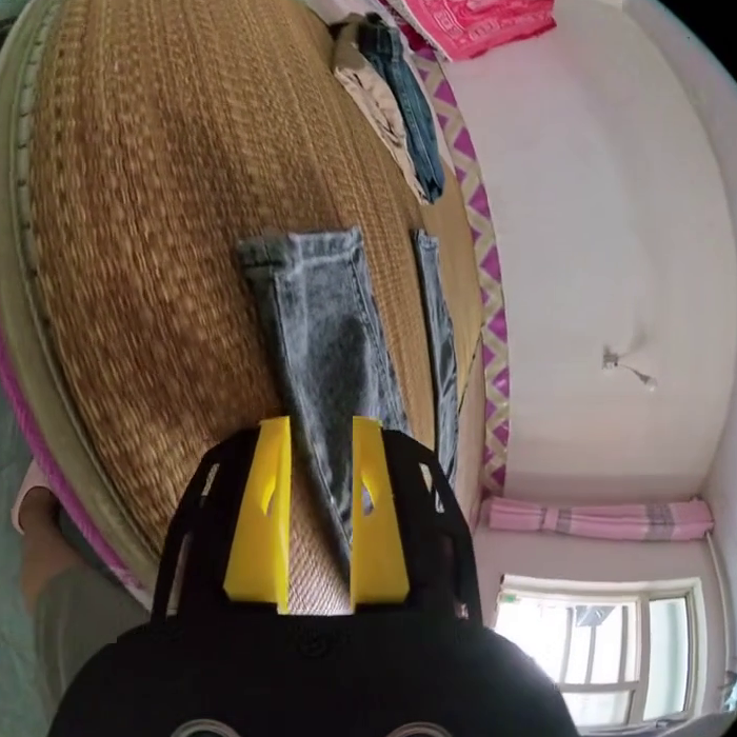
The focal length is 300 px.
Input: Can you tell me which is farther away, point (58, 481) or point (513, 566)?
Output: Point (513, 566).
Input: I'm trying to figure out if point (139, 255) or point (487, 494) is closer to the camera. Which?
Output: Point (139, 255).
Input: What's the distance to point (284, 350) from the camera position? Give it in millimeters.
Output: 189 mm.
